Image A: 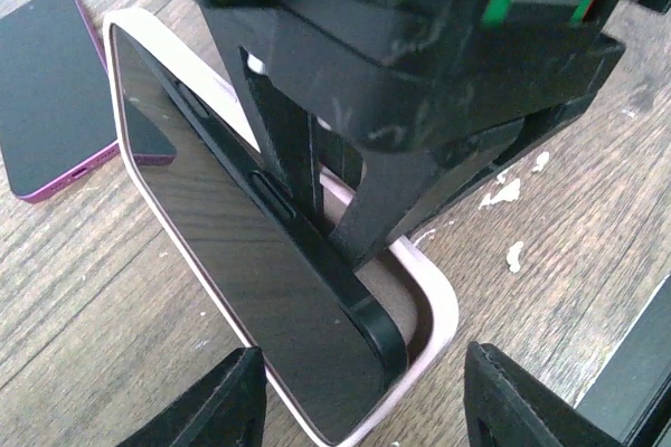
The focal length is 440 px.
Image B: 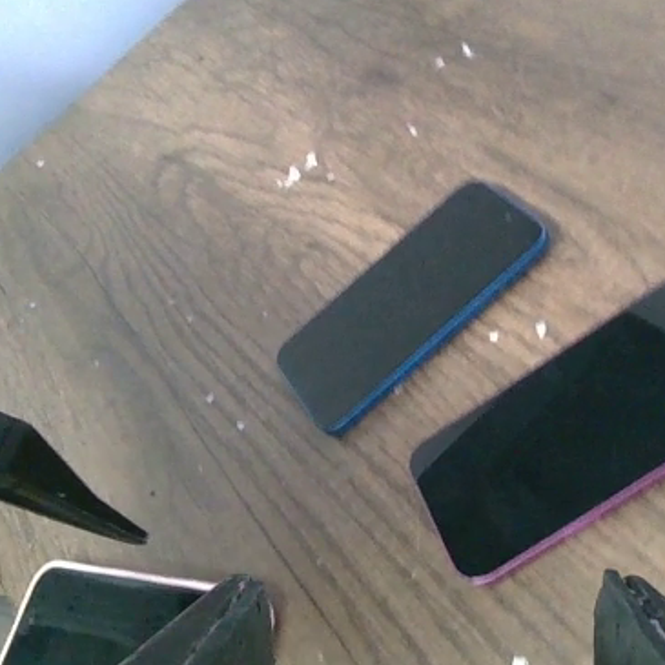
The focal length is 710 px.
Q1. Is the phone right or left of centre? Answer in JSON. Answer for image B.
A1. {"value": "right"}

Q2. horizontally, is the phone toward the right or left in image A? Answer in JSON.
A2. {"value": "left"}

